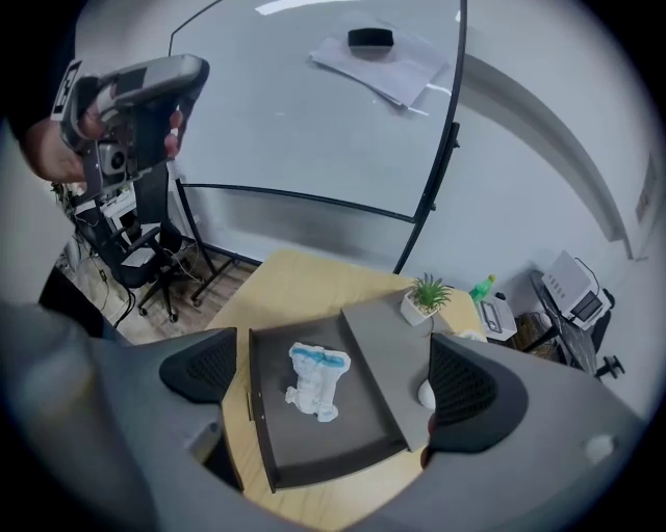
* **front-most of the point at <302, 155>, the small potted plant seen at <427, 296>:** The small potted plant seen at <427, 296>
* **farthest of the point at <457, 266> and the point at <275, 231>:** The point at <275, 231>
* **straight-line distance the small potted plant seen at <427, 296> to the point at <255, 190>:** 67.8 cm
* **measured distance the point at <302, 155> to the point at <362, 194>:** 23.2 cm
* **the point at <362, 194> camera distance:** 47.4 cm
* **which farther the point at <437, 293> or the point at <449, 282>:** The point at <449, 282>
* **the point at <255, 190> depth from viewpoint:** 57.0 cm
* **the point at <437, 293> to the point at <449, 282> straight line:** 95.2 cm
